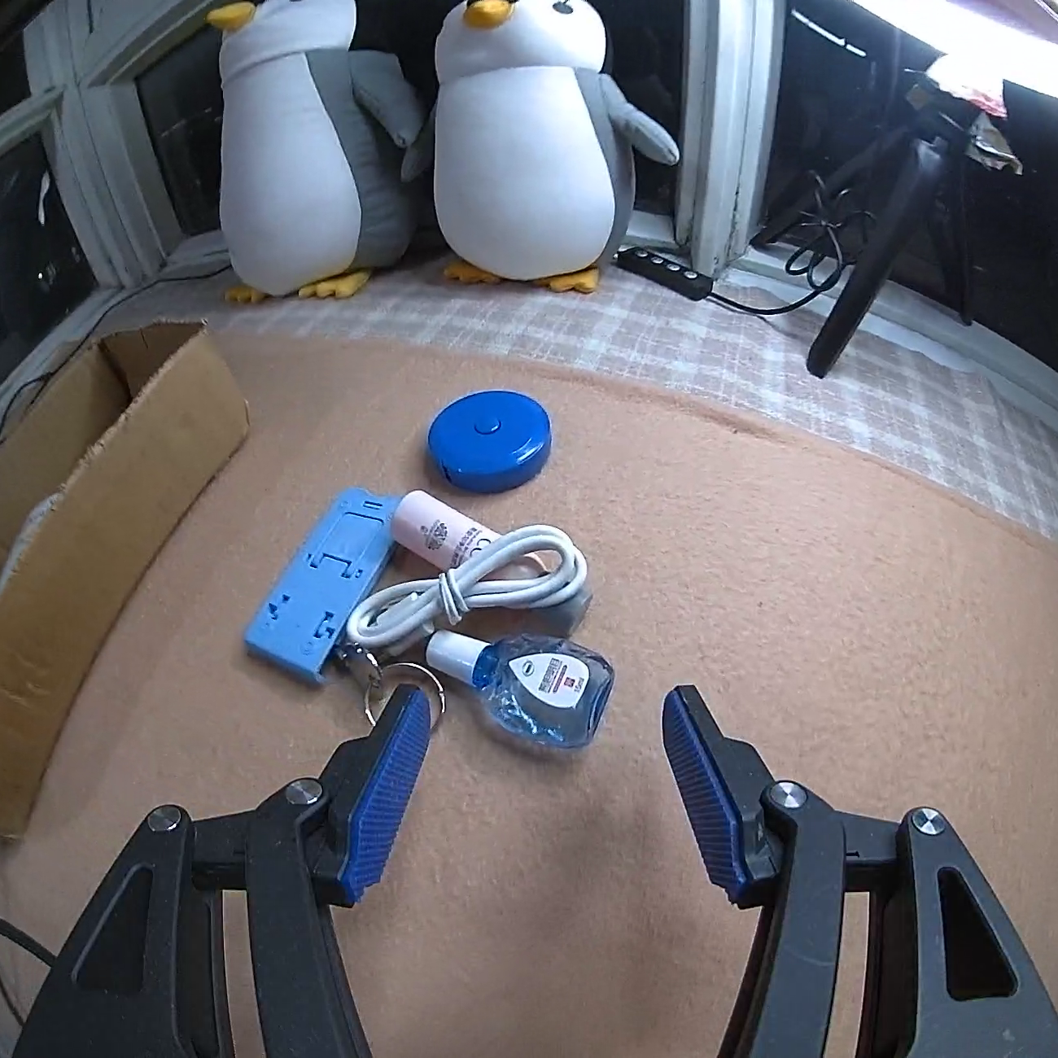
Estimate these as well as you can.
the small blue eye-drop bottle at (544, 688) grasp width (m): 0.028
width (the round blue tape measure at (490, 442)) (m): 0.049
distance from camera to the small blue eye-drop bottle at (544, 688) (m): 0.134
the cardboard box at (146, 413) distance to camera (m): 0.149
